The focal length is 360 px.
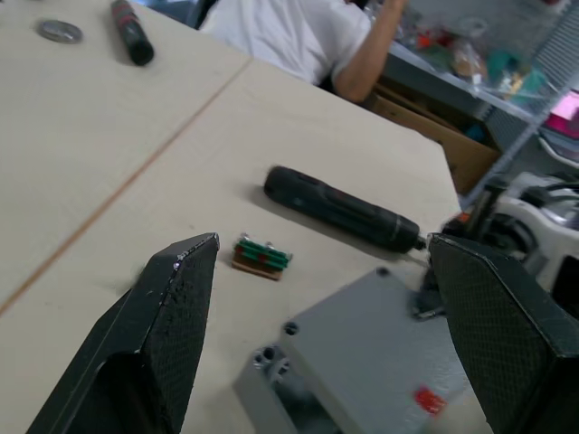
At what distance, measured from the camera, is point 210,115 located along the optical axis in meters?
0.466

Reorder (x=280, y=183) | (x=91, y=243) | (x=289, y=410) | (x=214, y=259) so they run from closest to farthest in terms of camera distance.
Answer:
(x=214, y=259), (x=289, y=410), (x=91, y=243), (x=280, y=183)

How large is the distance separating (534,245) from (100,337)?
24.8cm

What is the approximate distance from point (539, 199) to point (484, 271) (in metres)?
0.218

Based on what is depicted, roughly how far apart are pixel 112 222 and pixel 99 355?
0.256 m

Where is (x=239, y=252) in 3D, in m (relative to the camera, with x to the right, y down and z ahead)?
(-0.043, 0.030, 0.295)

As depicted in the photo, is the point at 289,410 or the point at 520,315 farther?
the point at 289,410

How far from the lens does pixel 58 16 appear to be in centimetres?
51.5

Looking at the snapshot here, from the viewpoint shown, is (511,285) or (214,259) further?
(214,259)

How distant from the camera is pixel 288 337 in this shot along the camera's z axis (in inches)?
6.71

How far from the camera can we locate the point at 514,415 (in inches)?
2.57

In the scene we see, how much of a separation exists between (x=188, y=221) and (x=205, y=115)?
0.199 meters

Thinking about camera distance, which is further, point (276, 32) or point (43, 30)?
point (276, 32)

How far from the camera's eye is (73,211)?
0.281 metres

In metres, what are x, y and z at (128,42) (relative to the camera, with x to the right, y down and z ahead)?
(-0.222, -0.236, 0.481)

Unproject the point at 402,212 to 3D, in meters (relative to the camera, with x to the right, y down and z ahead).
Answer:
(0.141, -0.005, 0.453)

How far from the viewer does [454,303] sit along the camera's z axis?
0.290ft

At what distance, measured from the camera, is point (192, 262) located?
3.19 inches

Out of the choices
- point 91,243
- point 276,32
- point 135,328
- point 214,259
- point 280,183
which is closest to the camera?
point 135,328

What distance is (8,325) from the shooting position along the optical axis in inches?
8.22

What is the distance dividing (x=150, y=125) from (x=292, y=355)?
329mm

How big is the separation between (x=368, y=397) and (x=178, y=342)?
11.4 centimetres

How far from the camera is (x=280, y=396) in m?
0.199
